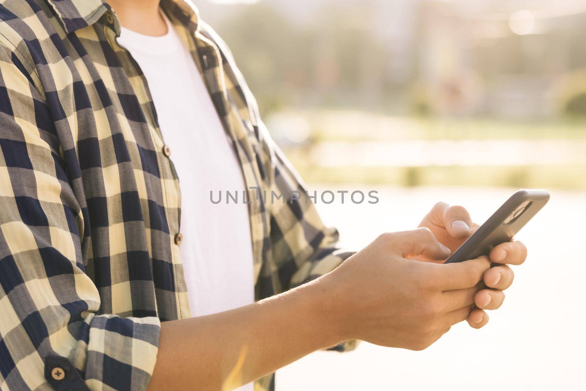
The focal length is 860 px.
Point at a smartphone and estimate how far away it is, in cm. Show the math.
Pixel: (502, 224)
Endpoints: (445, 262), (544, 190)
Size in the image = √((544 - 445)² + (262 - 190)²) = 122 px
Actual size ≈ 11.5 cm
Depth = focal length × actual size / size in the image = 860 × 11.5 / 122 = 81.1 cm
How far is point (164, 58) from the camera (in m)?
0.975
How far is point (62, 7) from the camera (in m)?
0.825
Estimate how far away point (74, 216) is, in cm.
74.9
